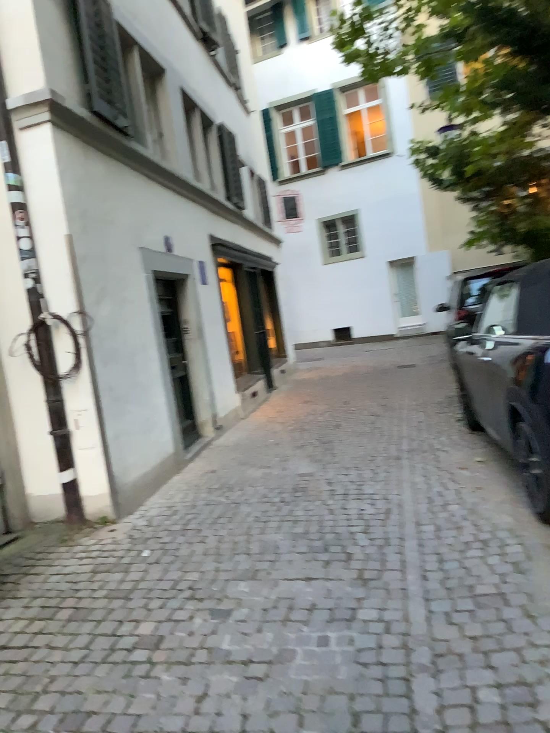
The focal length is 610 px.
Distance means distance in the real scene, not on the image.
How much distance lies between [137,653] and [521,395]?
2.26 meters

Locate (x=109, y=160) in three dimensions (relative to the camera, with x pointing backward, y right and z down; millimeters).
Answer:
(-4859, -1310, -1575)

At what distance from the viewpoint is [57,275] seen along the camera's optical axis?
13.8ft

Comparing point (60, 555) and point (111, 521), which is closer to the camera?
point (60, 555)

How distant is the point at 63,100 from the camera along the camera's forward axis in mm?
4234

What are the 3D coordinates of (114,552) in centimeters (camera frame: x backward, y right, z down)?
(-369, -96, 117)

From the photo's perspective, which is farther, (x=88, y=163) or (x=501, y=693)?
(x=88, y=163)

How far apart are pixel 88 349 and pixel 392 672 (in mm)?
2917

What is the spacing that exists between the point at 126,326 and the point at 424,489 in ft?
8.43

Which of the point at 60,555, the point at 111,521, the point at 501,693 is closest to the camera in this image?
the point at 501,693

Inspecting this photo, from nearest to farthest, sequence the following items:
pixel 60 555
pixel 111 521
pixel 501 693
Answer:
pixel 501 693 → pixel 60 555 → pixel 111 521

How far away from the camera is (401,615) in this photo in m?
2.58

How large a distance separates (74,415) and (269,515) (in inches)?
60.1

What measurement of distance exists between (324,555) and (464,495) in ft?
3.78

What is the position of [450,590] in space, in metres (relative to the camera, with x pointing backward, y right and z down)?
(-2.73, 0.79, 1.04)

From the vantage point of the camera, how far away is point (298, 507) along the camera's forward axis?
4.18m

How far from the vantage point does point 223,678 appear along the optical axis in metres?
2.29

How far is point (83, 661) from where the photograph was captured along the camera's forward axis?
2.52 metres

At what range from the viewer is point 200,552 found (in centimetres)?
355

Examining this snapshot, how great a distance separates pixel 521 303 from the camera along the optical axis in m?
3.70

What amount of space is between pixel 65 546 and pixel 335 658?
222 centimetres

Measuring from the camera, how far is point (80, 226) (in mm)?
4320

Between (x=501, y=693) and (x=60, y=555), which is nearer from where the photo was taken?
(x=501, y=693)
